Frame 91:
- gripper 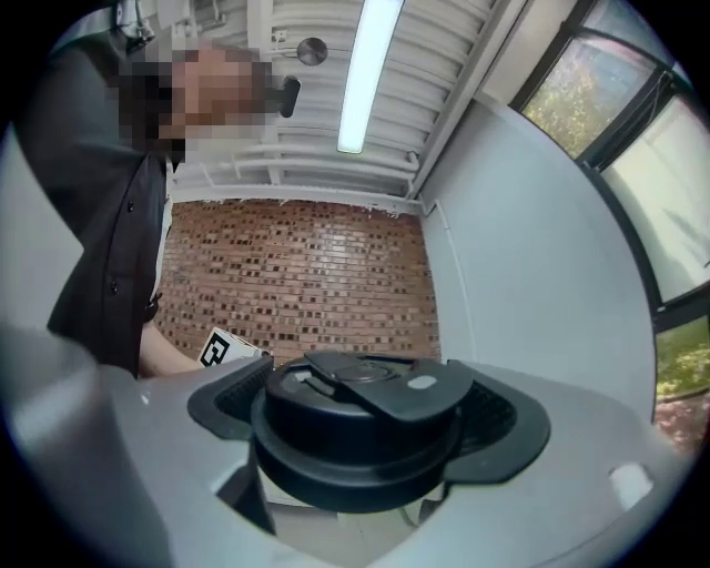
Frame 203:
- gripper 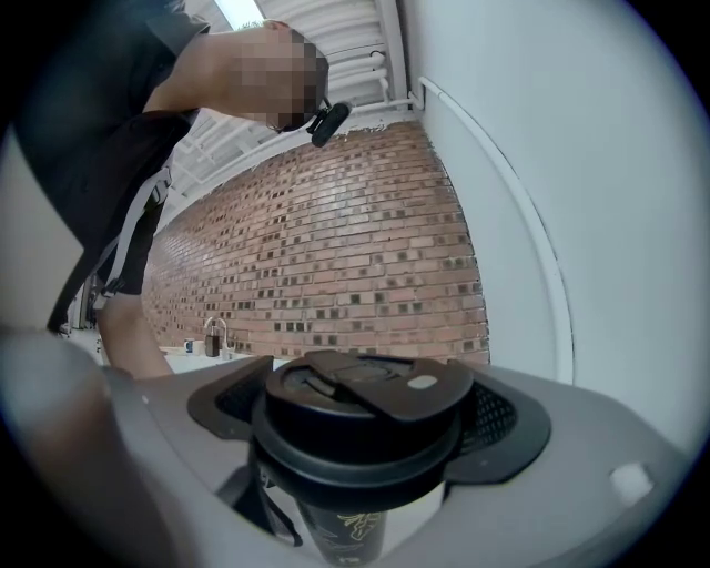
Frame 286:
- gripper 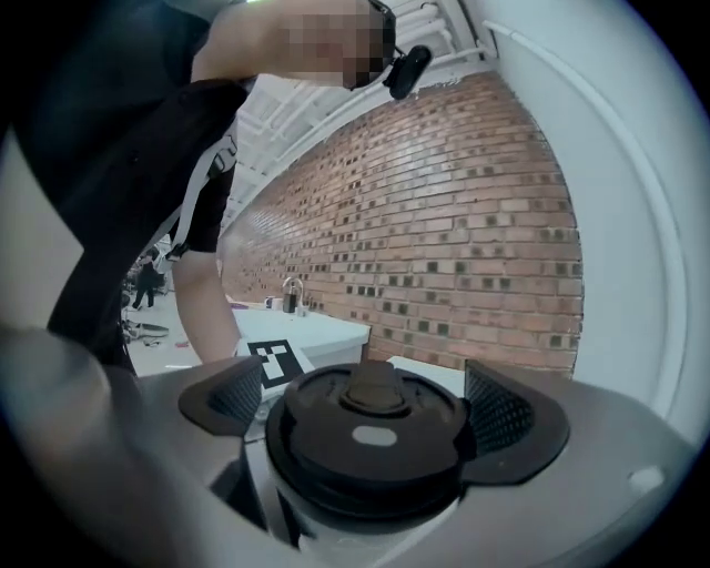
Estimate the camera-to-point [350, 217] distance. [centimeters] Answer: From where the picture was taken, point [350, 217] is about 96 centimeters away.
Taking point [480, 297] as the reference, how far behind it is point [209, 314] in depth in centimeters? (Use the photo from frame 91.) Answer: Along the optical axis, point [209, 314] is offset behind point [480, 297] by 15 centimeters.
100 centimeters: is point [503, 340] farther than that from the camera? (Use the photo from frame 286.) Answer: no
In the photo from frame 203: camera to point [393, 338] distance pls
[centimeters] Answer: The depth of point [393, 338] is 66 centimeters.
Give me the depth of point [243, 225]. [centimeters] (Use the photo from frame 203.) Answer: From where the picture was taken, point [243, 225] is about 107 centimeters away.
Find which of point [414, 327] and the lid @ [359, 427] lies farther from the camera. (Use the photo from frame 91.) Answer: Of point [414, 327] and the lid @ [359, 427], the one with the larger depth is point [414, 327].
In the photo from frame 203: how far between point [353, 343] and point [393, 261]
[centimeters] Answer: The 3D distance between point [353, 343] and point [393, 261] comes to 40 centimeters.
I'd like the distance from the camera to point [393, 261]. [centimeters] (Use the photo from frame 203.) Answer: In camera coordinates, point [393, 261] has a depth of 74 centimeters.
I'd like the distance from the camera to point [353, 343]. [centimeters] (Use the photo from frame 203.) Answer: The range from the camera to point [353, 343] is 69 centimeters.
